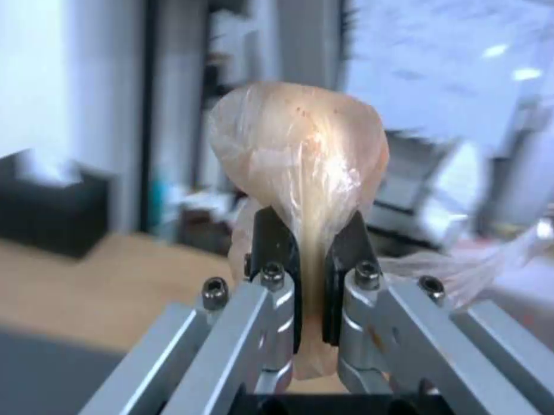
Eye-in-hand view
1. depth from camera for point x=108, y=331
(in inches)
17.2 inches.
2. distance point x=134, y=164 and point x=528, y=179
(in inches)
About 129.7 inches apart.
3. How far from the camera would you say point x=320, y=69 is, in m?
Depth: 1.558 meters.
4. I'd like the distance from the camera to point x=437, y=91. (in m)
2.464 meters or so.
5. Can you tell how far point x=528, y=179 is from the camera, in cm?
Maybe 265.8 centimeters.
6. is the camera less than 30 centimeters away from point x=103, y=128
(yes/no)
no
